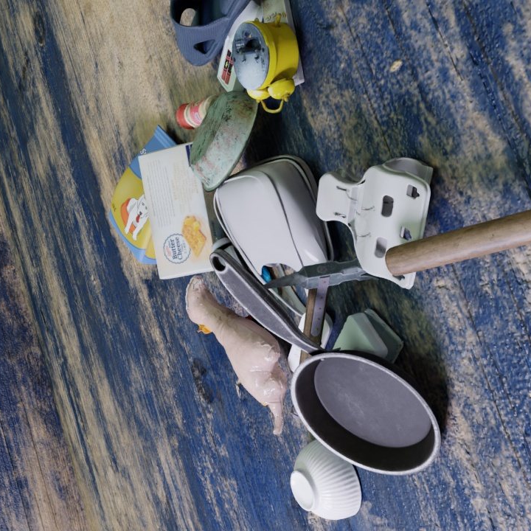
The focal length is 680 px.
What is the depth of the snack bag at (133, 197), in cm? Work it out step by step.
Edges: (158, 126), (137, 259)
Physical size ~ 24.4 cm
Apparent size = sqrt((158 - 137)**2 + (259 - 126)**2) = 135 px
Distance = focal length * physical size / apparent size = 680 * 24.4 / 135 = 122.9 cm
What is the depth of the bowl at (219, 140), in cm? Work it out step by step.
Edges: (244, 90), (201, 184)
Physical size ~ 14.5 cm
Apparent size = sqrt((244 - 201)**2 + (184 - 90)**2) = 103 px
Distance = focal length * physical size / apparent size = 680 * 14.5 / 103 = 95.7 cm
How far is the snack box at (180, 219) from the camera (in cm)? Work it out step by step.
Edges: (171, 148), (193, 275)
Physical size ~ 21.0 cm
Apparent size = sqrt((193 - 171)**2 + (275 - 148)**2) = 129 px
Distance = focal length * physical size / apparent size = 680 * 21.0 / 129 = 110.7 cm
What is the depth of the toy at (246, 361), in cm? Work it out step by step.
Edges: (187, 286), (283, 419)
Physical size ~ 25.7 cm
Apparent size = sqrt((283 - 187)**2 + (419 - 286)**2) = 164 px
Distance = focal length * physical size / apparent size = 680 * 25.7 / 164 = 106.6 cm
